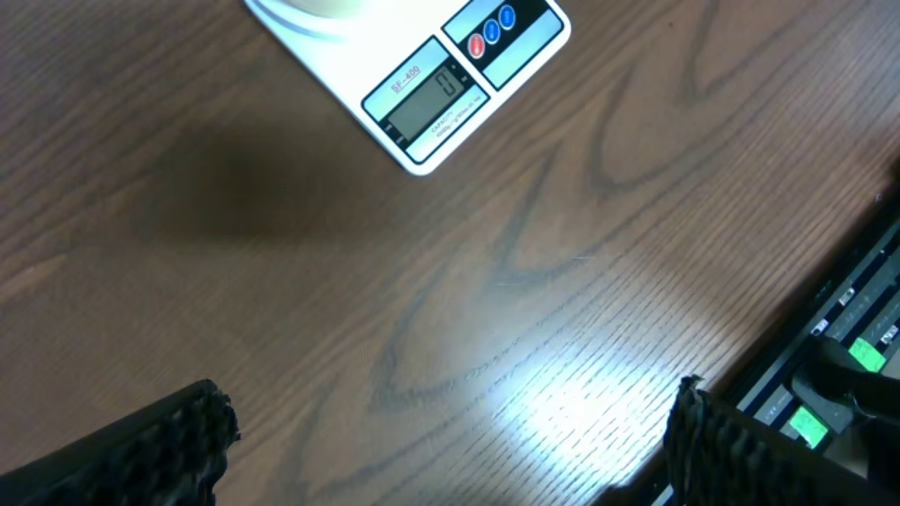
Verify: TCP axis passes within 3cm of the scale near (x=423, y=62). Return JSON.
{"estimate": false}
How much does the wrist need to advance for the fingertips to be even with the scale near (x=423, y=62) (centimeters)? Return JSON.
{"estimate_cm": 25.0}
